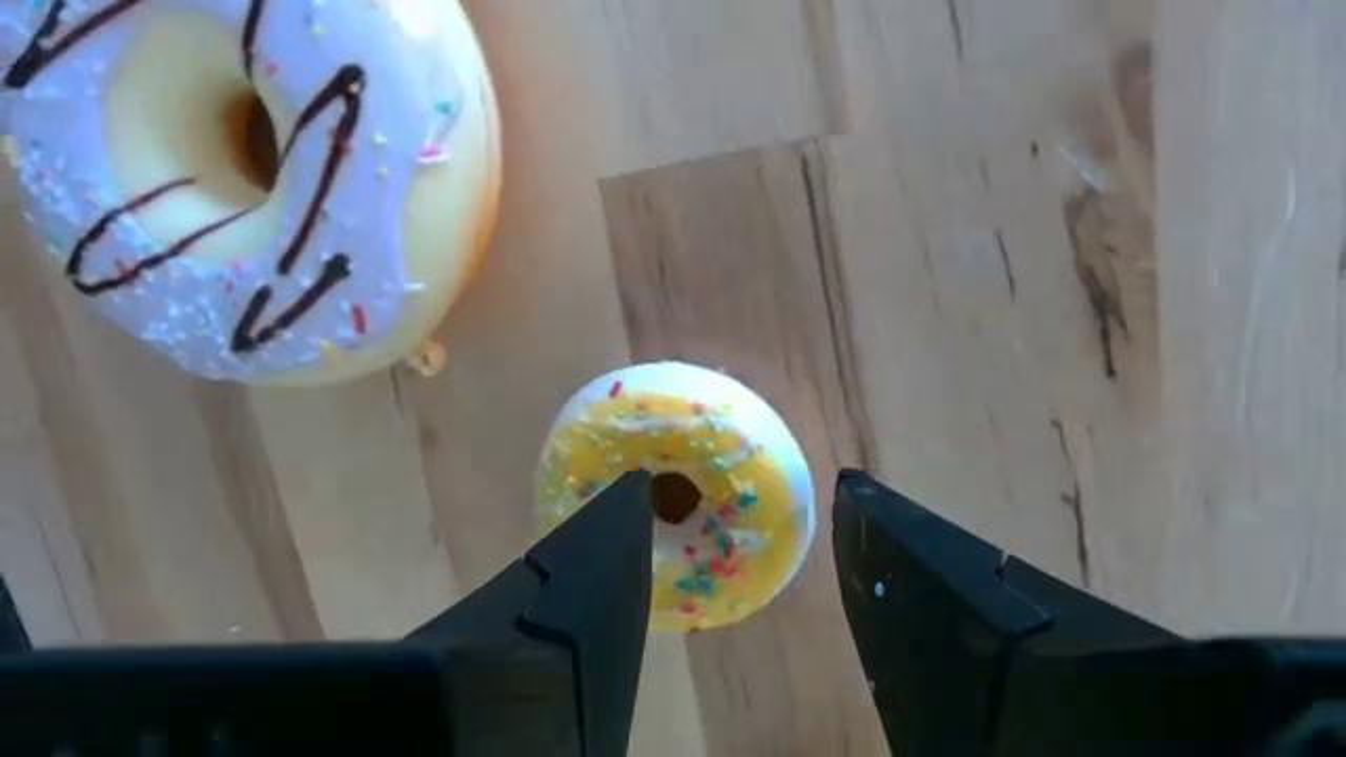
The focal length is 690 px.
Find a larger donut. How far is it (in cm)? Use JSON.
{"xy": [232, 171], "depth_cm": 11.4}
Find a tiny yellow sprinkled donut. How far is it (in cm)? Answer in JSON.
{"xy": [674, 522], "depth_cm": 11.8}
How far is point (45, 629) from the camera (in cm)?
17.6
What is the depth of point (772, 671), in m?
0.137
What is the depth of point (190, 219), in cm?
10.8
